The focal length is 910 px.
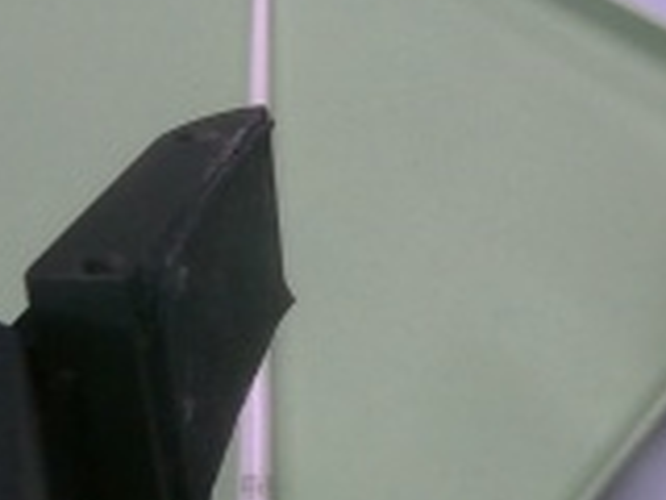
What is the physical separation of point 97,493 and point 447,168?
16.9cm

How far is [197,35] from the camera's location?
0.30m

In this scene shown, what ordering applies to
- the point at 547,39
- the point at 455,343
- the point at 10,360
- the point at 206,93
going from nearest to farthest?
the point at 10,360 → the point at 455,343 → the point at 547,39 → the point at 206,93

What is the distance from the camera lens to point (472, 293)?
0.723 ft

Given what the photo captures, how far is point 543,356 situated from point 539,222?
0.116 feet

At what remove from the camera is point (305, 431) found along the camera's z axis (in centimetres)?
22.0

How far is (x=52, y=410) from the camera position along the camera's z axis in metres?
0.08

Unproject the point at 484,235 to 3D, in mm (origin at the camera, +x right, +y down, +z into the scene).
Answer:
(39, -4, 226)

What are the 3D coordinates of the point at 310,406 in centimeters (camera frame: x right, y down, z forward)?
(-0.4, 3.7, 22.3)

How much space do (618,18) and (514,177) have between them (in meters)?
0.05

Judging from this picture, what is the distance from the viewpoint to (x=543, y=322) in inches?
8.25

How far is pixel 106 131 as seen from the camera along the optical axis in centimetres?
29.1

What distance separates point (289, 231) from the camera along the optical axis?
0.25 m

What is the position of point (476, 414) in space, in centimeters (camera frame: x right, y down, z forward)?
(3.3, 3.7, 20.6)

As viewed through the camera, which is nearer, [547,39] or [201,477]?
[201,477]

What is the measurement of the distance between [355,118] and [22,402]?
0.640ft

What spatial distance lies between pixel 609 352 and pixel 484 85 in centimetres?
8.7

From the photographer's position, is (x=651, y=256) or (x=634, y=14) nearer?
(x=651, y=256)

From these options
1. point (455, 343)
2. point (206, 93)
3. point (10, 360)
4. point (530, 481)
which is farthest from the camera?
point (206, 93)

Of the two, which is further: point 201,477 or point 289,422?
point 289,422

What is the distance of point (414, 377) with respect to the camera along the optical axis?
0.22 m

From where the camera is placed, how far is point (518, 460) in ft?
0.65
